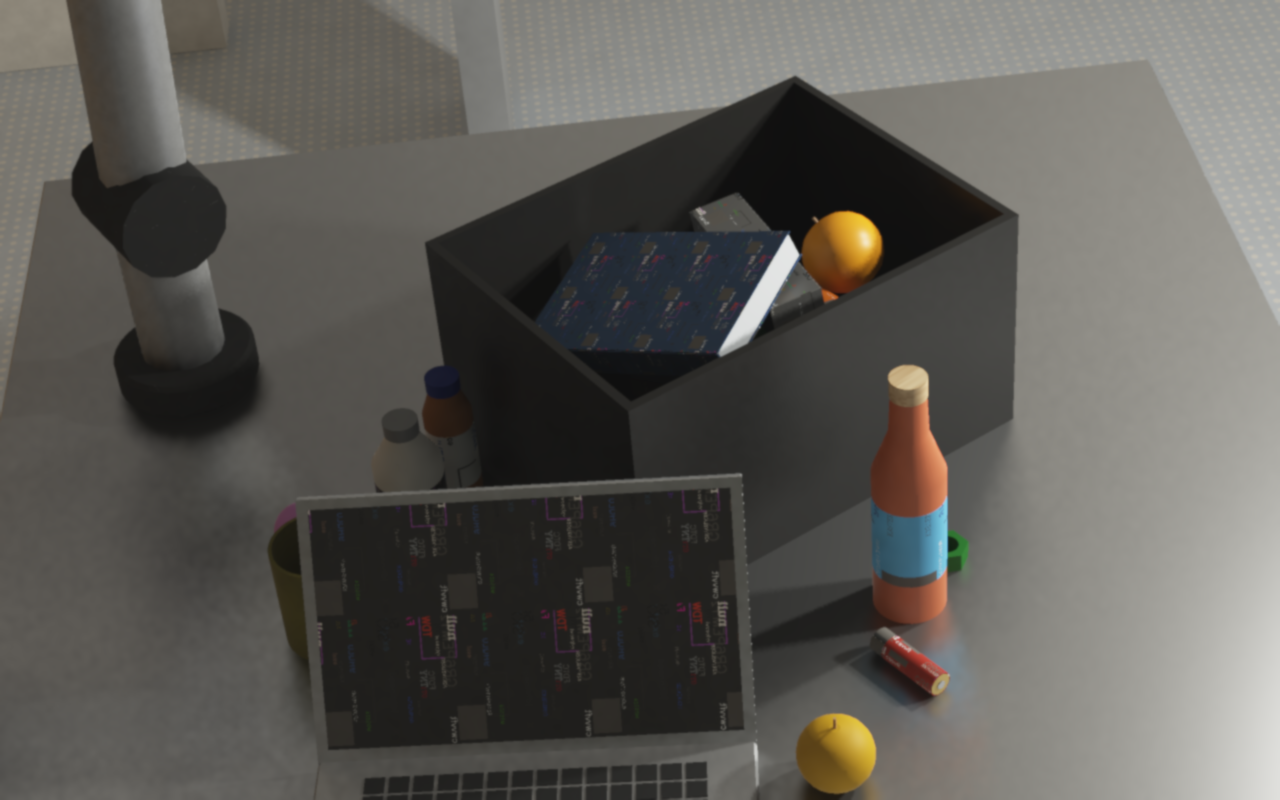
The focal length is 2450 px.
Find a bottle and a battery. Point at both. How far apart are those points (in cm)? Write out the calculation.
Bottle: at (909, 507), depth ~ 190.9 cm
Battery: at (909, 661), depth ~ 192.7 cm
Gap across the image ~ 12.2 cm
Depth gap = 192.7 - 190.9 = 1.8 cm
Total distance = sqrt(gap across the image**2 + depth gap**2) = sqrt(12.2**2 + 1.8**2) = 12.3 cm
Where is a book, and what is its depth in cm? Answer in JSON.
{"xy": [667, 298], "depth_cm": 203.7}
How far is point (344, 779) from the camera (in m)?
1.883
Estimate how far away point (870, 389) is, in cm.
204.0
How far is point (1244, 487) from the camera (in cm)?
208.6
